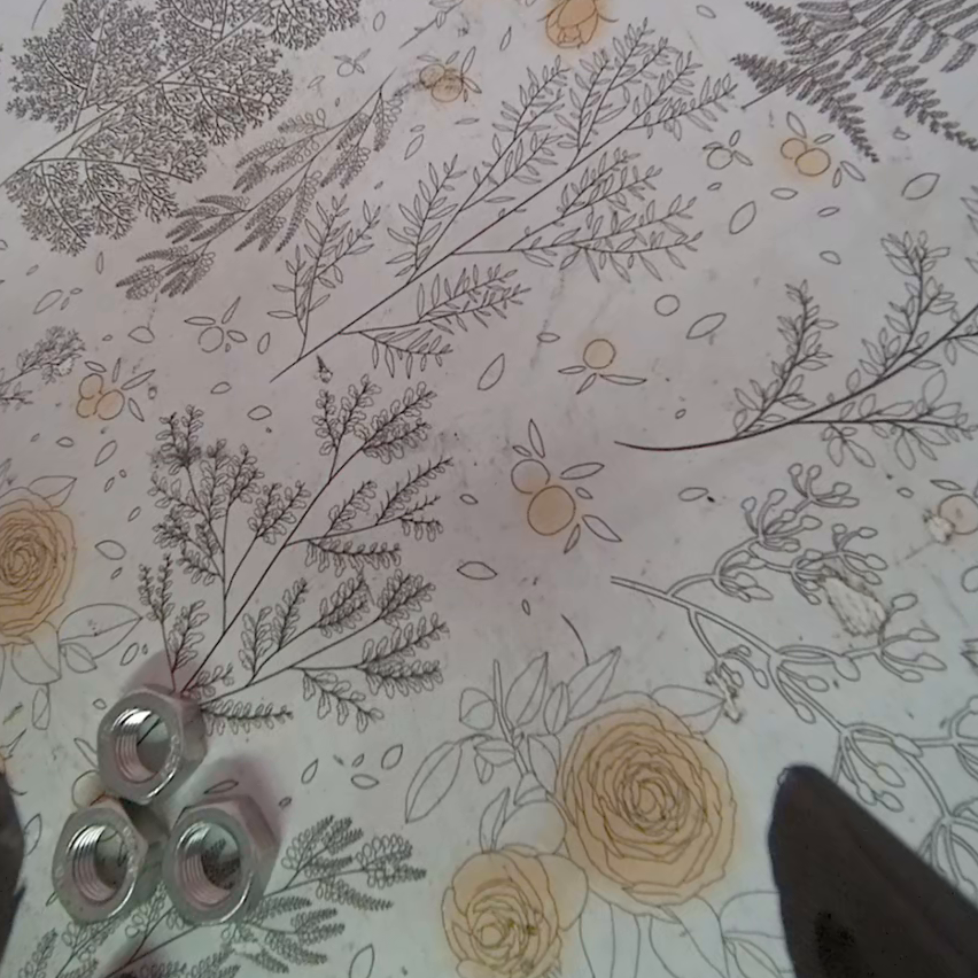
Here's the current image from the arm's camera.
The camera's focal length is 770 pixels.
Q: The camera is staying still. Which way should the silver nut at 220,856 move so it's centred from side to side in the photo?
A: right
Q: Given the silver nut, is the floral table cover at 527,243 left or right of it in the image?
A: right
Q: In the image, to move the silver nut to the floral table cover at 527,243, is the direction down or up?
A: up
